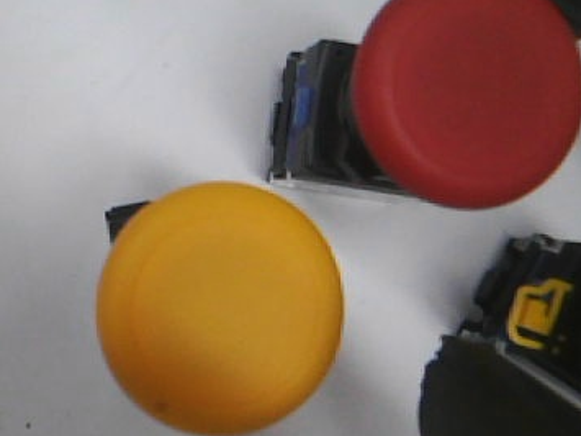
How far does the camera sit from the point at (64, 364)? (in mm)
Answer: 187
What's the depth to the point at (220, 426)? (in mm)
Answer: 120
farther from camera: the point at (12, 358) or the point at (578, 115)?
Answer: point at (12, 358)
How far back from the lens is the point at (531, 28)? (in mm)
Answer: 132
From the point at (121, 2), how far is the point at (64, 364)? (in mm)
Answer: 88
